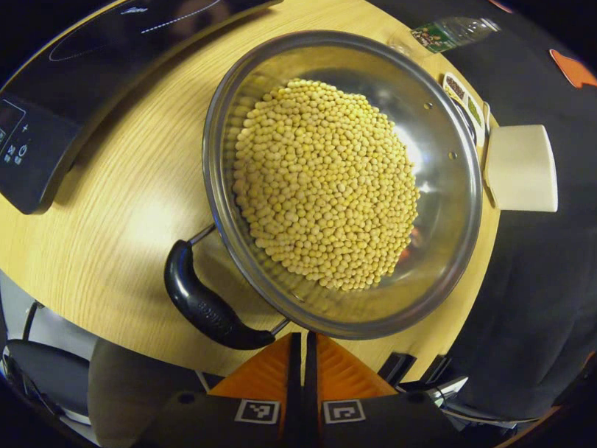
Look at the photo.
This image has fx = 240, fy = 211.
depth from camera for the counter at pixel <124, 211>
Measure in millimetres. 141
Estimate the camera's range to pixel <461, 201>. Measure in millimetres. 216
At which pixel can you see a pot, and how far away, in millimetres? <454, 211>, 220 millimeters
